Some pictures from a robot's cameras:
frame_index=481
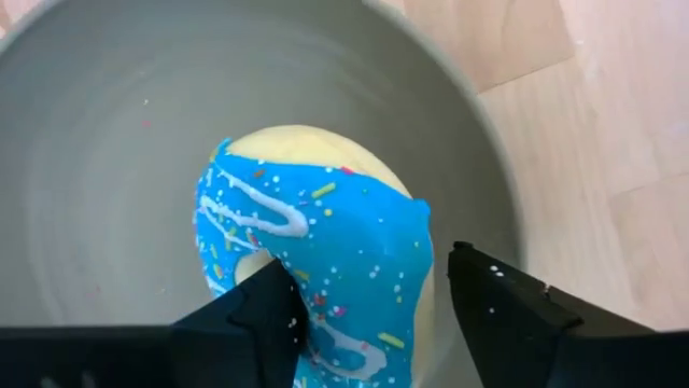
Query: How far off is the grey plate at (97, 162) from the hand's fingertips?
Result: 11.4 centimetres
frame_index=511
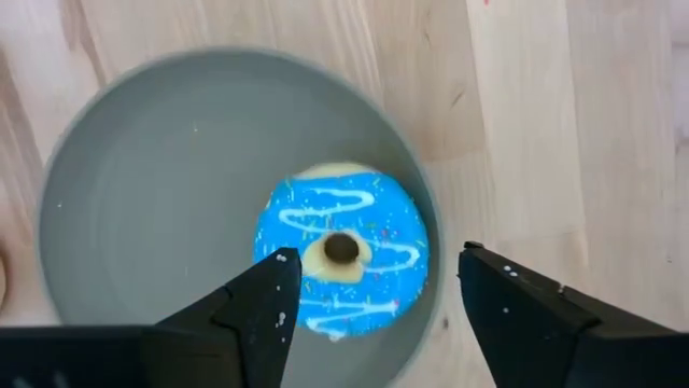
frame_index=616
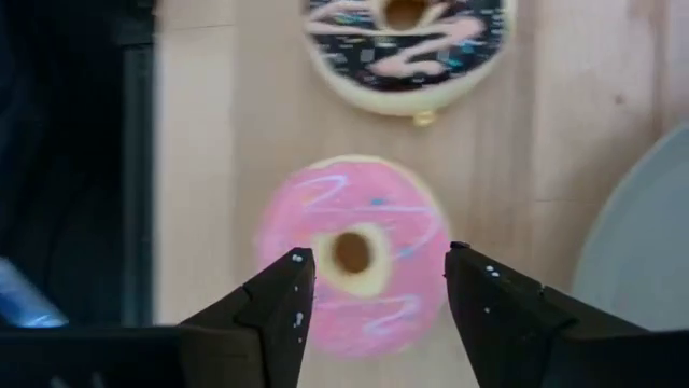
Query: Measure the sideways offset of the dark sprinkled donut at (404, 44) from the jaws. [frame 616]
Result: right 1.1 centimetres
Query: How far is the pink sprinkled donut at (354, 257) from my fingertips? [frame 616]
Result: 3.1 centimetres
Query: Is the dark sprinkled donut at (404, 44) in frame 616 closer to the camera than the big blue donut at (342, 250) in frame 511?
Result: yes
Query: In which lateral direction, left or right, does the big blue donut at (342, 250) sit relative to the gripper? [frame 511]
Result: left
